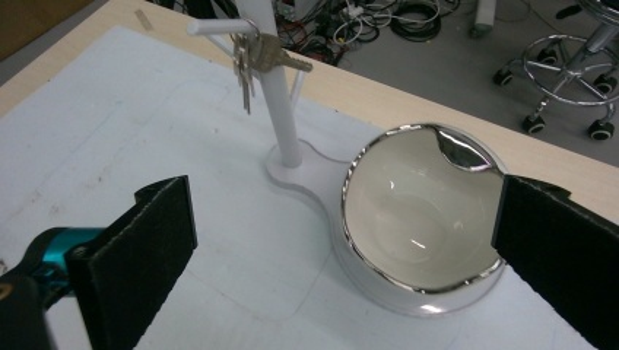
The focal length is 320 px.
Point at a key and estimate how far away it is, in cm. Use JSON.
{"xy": [269, 56], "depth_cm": 20.0}
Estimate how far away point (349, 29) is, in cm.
136.0
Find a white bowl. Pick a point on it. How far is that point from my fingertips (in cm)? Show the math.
Where the fingertips would meet: at (334, 198), depth: about 11.2 cm
White bowl: at (422, 261), depth: about 28.5 cm
Forward = object depth - fingertip depth = 28.5 - 11.2 = 17.3 cm
Right of the fingertips: about 9.4 cm
Down from the fingertips: about 7.0 cm
Total distance = sqrt(forward^2 + right^2 + down^2) = sqrt(17.3^2 + 9.4^2 + 7.0^2) = 20.9 cm
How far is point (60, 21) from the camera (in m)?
1.570
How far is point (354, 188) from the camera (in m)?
0.257
